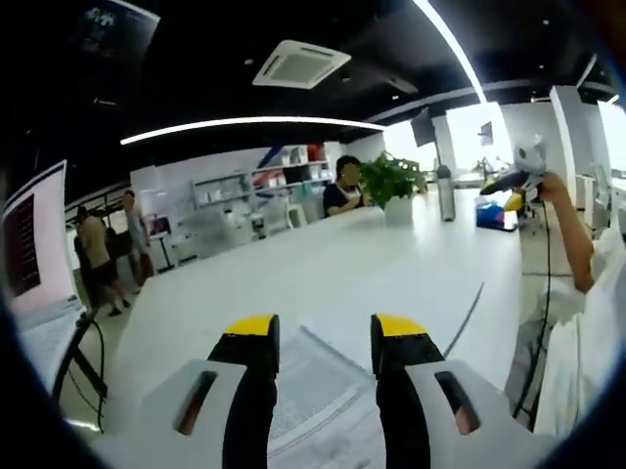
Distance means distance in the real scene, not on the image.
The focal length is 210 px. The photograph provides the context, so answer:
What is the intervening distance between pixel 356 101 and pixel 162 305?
5050 mm

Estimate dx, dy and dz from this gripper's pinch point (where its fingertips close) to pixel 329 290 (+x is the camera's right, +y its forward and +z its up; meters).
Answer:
(0.017, 0.329, -0.087)

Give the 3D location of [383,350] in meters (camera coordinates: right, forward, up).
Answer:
(0.025, 0.072, -0.050)

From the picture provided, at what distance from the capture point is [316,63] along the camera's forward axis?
6.250 ft

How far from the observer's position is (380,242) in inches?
28.22

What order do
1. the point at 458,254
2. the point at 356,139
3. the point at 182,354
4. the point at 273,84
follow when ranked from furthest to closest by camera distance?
the point at 356,139 > the point at 273,84 > the point at 458,254 > the point at 182,354

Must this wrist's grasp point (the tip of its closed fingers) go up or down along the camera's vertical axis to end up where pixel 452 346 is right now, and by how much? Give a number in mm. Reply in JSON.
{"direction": "down", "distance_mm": 106}

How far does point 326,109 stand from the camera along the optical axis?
4345mm

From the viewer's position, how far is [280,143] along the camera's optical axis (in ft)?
18.591

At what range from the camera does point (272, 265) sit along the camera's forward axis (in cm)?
70.7

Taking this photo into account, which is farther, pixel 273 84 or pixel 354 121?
pixel 354 121

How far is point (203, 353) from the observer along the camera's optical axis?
27.3 centimetres

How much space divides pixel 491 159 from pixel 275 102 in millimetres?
4030

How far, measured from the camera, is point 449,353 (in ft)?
0.642

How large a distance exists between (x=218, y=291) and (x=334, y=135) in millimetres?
6724

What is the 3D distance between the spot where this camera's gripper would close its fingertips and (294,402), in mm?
163

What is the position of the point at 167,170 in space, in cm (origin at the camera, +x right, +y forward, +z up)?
(-371.2, 379.3, 142.5)

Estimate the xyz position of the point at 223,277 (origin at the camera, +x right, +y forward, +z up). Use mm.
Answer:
(-354, 667, -168)

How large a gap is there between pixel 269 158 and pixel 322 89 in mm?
2672

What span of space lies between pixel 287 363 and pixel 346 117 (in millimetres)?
5874

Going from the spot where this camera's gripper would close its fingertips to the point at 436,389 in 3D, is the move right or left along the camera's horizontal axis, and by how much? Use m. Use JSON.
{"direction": "right", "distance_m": 0.039}

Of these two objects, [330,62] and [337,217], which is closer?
[337,217]

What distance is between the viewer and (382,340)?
0.078 meters

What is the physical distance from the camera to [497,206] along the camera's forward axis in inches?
23.16

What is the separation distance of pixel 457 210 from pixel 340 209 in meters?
1.125

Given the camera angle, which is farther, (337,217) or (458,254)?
(337,217)

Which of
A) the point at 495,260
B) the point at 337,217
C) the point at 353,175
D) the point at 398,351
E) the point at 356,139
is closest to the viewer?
the point at 398,351
